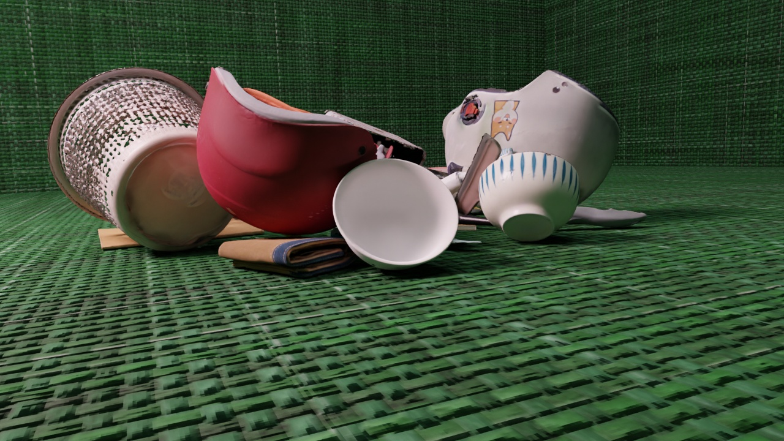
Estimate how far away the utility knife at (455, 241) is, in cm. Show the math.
Edge pixels: (330, 231), (474, 243)
Real size across the view: about 17.1 cm
Size in the image = sqrt((474 - 330)^2 + (243 - 231)^2) = 144 px
Focal length: about 560 px
Depth = focal length * real size / size in the image = 560 * 17.1 / 144 = 66.5 cm
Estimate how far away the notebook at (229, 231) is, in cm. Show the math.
Edge pixels: (99, 239), (256, 228)
Real size across the view: about 23.2 cm
Size in the image = sqrt((256 - 99)^2 + (239 - 228)^2) = 157 px
Depth = focal length * real size / size in the image = 560 * 23.2 / 157 = 82.8 cm
